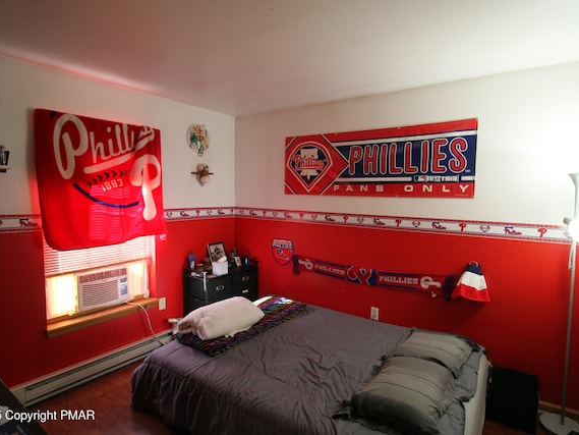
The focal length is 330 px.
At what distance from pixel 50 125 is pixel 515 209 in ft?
11.8

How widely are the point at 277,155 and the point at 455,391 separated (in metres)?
2.79

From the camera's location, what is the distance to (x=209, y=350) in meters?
2.34

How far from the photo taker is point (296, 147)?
366 centimetres

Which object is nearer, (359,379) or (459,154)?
(359,379)

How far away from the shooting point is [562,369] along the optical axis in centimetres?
243

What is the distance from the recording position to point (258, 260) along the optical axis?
13.4ft

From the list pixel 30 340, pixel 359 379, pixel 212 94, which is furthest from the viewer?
pixel 212 94

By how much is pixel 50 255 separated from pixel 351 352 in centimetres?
250

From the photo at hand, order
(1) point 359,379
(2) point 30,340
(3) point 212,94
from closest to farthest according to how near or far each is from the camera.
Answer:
(1) point 359,379
(2) point 30,340
(3) point 212,94

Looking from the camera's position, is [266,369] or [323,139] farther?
[323,139]

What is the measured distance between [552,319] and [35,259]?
391 cm

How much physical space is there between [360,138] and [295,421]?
2.44 m

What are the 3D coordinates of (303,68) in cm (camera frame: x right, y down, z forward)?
(11, -112, 250)

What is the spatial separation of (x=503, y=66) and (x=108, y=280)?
3.67m

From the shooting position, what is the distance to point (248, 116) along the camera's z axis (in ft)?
13.2

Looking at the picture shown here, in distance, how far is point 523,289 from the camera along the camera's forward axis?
2530 millimetres

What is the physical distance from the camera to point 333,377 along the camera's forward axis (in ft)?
6.86

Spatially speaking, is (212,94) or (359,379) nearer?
(359,379)

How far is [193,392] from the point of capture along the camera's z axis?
2.08 m

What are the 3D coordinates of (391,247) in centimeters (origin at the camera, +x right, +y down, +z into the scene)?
(95, 27, 309)

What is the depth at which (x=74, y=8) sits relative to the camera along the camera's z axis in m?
1.70

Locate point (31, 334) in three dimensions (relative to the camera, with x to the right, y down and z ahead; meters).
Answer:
(-1.98, 0.90, 2.55)
